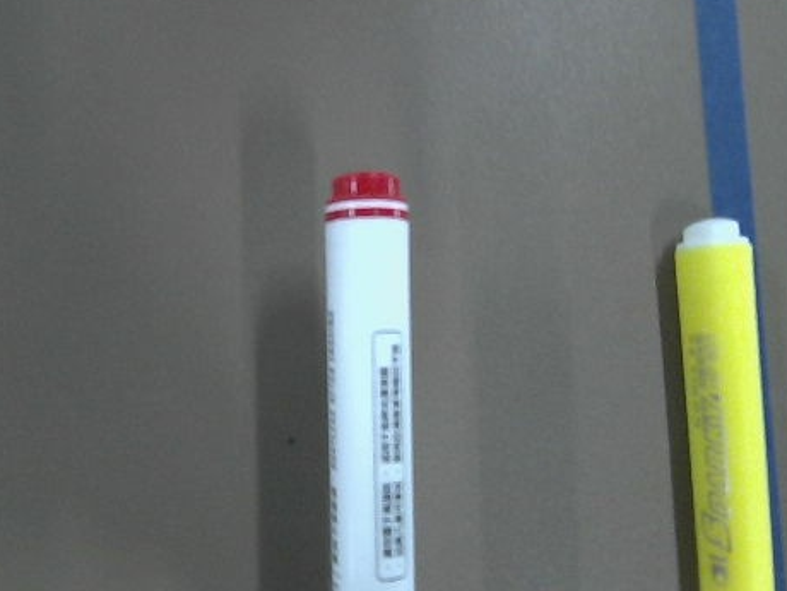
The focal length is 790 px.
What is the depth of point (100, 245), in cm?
18.4
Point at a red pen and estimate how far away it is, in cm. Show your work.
Pixel: (370, 454)
Edge pixels: (329, 451), (413, 449)
Size in pixels = √((413 − 329)² + (451 − 449)²) = 84 px
Real size ≈ 1.4 cm
Distance = focal length × real size / size in pixels = 790 × 1.4 / 84 = 13.2 cm
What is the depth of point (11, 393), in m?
0.184
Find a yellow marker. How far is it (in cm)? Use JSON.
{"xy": [729, 473], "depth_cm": 16.9}
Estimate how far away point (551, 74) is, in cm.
18.5
